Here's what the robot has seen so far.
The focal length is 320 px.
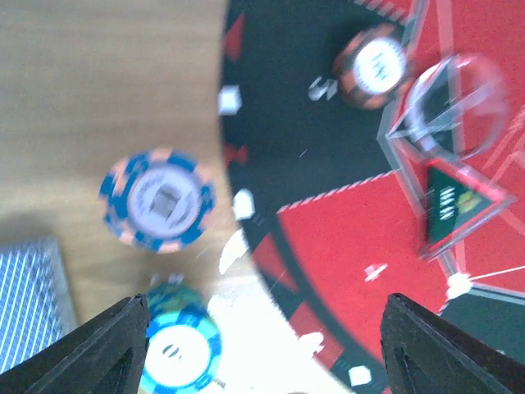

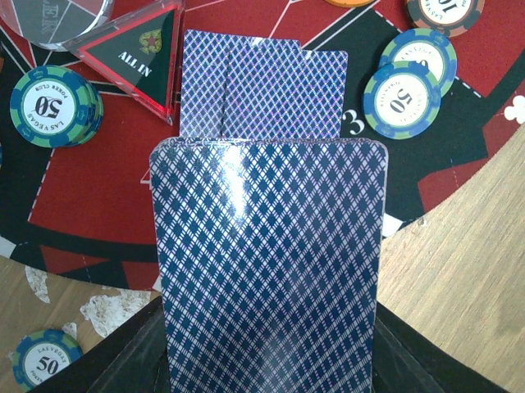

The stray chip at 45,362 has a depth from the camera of 18.0 cm.
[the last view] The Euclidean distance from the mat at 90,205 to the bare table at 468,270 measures 21.3 cm.
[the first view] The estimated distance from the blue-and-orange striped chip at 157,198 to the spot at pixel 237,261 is 7.4 cm.
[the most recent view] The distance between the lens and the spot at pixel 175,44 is 16.9 cm.
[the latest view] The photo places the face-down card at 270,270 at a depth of 7.3 cm.
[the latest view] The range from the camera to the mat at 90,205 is 17.7 cm.
